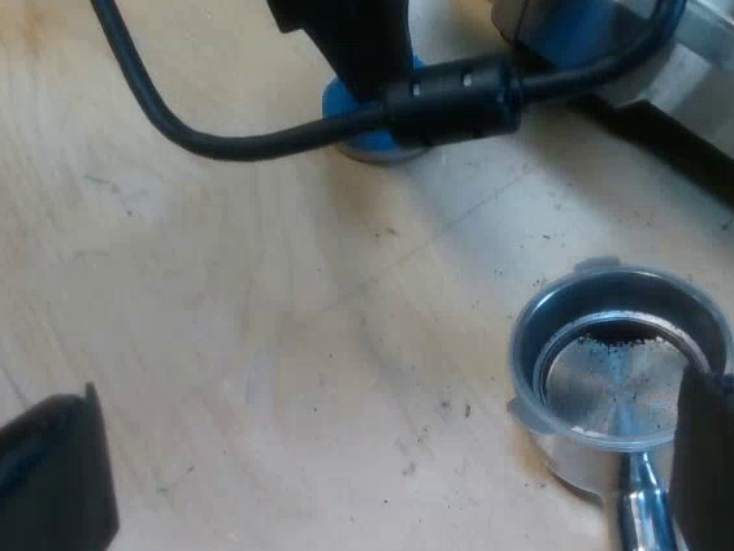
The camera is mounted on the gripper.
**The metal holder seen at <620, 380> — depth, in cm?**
about 24.6 cm

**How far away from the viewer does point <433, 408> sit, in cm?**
about 24.7 cm

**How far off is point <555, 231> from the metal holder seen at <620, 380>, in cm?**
about 6.3 cm

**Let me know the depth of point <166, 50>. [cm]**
about 36.6 cm

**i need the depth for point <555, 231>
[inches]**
about 11.2 in

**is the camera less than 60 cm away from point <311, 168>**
yes

